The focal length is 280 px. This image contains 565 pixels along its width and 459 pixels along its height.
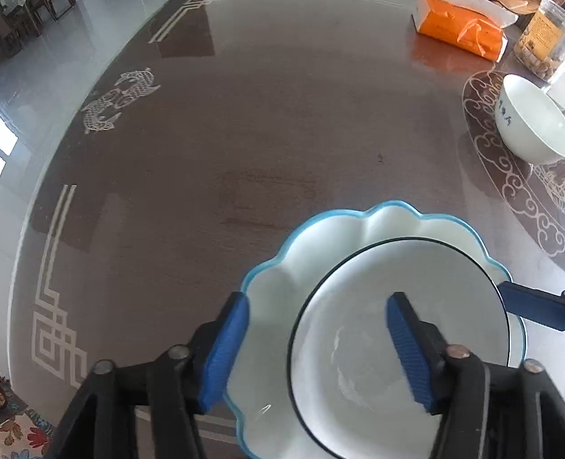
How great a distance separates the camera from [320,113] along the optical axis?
234mm

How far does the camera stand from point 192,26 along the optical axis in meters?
0.305

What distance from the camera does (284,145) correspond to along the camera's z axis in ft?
0.731

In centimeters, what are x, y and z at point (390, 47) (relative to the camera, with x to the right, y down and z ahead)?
(12.9, -23.3, 27.5)

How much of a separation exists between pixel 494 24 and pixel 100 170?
55.2 cm

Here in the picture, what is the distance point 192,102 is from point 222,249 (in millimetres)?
157

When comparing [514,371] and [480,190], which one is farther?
[480,190]

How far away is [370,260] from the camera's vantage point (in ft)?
0.386

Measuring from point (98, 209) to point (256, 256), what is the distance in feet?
0.511

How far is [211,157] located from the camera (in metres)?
0.222

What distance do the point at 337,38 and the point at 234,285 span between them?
1.008ft

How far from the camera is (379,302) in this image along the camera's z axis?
128 millimetres

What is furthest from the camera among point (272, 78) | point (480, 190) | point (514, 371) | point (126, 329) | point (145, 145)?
point (272, 78)

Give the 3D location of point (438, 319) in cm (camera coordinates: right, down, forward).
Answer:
(8.4, 5.0, 12.8)

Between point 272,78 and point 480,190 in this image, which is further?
point 272,78

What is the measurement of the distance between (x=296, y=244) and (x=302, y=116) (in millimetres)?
144

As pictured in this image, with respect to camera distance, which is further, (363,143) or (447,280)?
(363,143)

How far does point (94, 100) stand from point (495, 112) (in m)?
0.472

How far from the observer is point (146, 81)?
0.265 meters

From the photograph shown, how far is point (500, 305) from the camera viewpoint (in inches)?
4.10

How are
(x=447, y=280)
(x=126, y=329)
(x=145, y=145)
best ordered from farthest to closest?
(x=145, y=145), (x=126, y=329), (x=447, y=280)

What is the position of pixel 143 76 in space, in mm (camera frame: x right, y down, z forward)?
(-176, -183, 269)

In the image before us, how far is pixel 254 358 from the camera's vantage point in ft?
0.426
